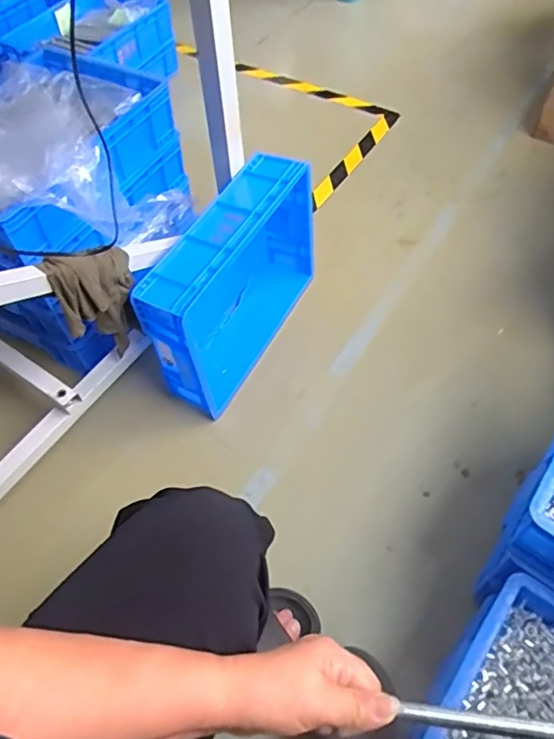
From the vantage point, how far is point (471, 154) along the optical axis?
58.35 inches

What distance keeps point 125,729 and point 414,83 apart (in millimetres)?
1751

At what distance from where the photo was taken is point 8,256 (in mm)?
884

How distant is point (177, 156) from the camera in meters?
1.04

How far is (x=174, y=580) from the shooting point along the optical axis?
1.615 ft

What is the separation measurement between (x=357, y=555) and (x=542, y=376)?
1.658ft

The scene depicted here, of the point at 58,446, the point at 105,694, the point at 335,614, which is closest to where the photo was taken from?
the point at 105,694

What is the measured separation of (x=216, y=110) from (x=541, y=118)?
1001 mm

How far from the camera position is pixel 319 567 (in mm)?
877

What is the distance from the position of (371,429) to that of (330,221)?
546 millimetres

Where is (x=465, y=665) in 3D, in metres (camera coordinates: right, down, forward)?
(0.204, 0.320, 0.640)

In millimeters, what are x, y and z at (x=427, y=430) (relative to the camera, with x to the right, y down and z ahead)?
(269, 108, 1030)

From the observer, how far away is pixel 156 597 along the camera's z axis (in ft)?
1.60

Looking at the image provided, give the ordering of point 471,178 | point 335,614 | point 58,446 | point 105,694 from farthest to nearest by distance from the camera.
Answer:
point 471,178
point 58,446
point 335,614
point 105,694

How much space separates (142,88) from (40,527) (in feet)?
2.48

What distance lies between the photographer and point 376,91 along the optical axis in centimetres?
164.8

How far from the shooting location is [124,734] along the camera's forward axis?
384 mm

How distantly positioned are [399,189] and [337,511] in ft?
2.79

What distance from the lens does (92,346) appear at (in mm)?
1042

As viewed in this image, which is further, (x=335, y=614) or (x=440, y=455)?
(x=440, y=455)

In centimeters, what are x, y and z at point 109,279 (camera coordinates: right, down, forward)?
(-25.0, -13.4, 82.4)

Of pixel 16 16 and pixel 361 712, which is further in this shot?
pixel 16 16

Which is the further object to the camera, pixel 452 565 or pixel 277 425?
pixel 277 425
